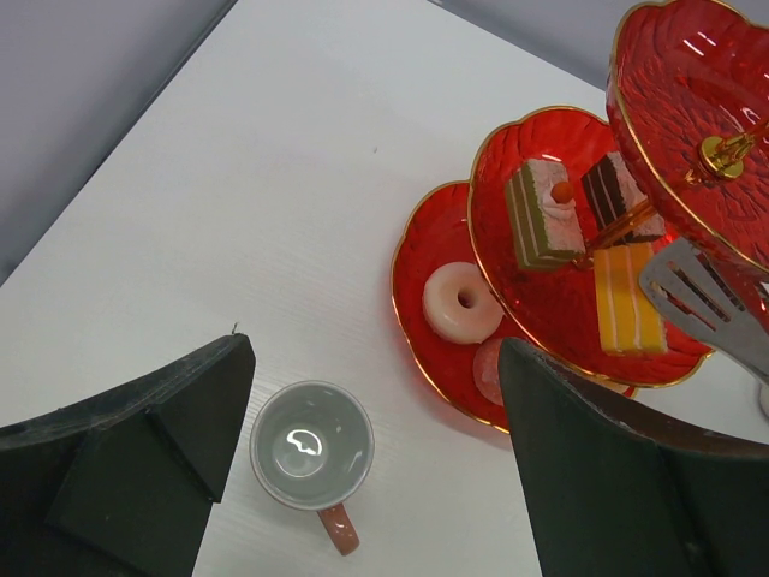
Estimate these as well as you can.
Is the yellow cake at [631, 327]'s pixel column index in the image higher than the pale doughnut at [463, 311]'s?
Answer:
yes
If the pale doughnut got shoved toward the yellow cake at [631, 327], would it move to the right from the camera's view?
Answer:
yes
